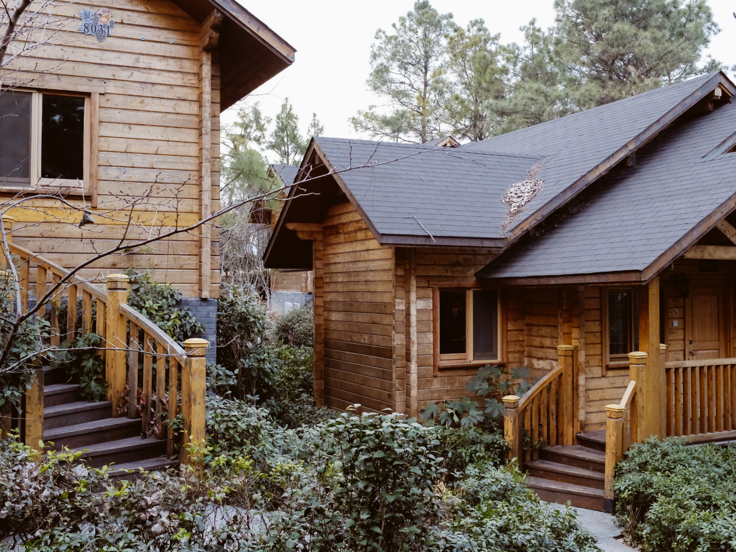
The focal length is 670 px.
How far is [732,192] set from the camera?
8.87 meters

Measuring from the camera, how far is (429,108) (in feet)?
105

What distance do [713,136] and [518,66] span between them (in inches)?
841

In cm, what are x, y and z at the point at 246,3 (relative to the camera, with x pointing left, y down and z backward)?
(167, -373, -911)

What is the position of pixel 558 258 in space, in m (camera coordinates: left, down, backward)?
(-2.81, -0.26, -9.89)

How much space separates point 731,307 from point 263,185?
51.8 feet

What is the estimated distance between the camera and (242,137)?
82.4 feet

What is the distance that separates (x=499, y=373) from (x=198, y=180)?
5.43 meters

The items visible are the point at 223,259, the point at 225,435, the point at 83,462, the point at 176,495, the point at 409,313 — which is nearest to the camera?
the point at 176,495

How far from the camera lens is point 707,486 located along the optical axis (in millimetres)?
6849

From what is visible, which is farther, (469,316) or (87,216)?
(469,316)

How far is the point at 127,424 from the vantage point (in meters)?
6.60

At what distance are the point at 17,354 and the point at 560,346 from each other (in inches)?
286

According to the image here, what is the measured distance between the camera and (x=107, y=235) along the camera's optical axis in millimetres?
8809

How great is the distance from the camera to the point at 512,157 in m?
13.3

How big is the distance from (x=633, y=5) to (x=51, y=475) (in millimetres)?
30266

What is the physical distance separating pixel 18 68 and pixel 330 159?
4.59 meters

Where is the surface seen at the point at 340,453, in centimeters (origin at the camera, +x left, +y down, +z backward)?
(18, 118, -443)

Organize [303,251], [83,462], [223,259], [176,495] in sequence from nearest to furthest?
[176,495] → [83,462] → [303,251] → [223,259]

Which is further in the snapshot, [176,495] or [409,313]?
[409,313]

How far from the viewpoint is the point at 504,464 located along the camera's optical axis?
9.44 meters

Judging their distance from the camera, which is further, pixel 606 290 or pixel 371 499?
pixel 606 290

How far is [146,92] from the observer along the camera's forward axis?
29.5 ft
